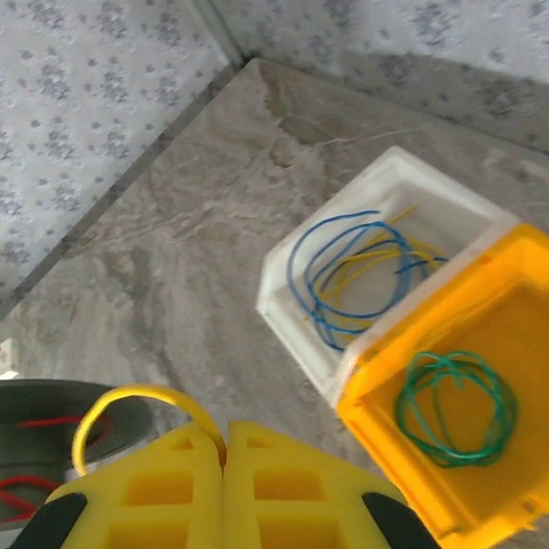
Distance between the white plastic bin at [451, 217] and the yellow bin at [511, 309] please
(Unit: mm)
They're about 82 millimetres apart.
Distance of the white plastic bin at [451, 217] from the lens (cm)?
I'd say 34.4 centimetres.
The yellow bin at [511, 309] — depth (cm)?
The yellow bin at [511, 309] sits about 33.3 centimetres away.
